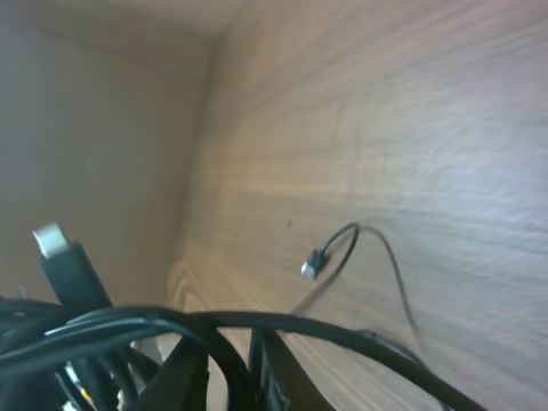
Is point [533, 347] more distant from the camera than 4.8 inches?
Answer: yes
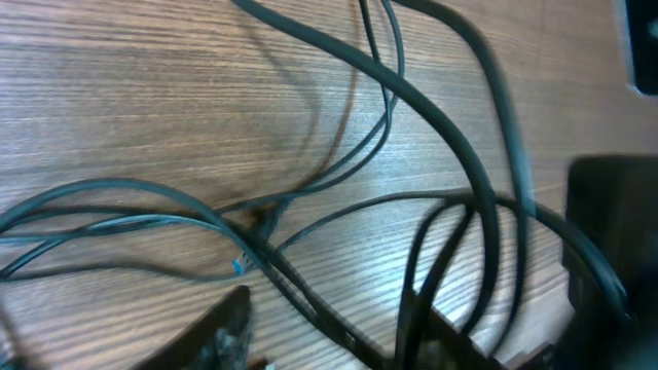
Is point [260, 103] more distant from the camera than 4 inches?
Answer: yes
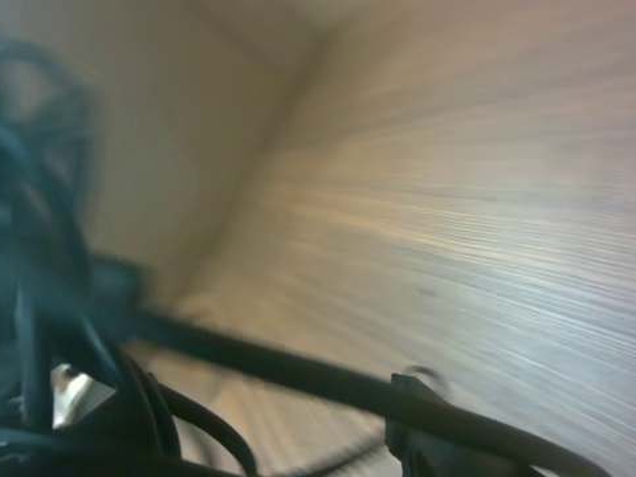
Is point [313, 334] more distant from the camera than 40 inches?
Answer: no
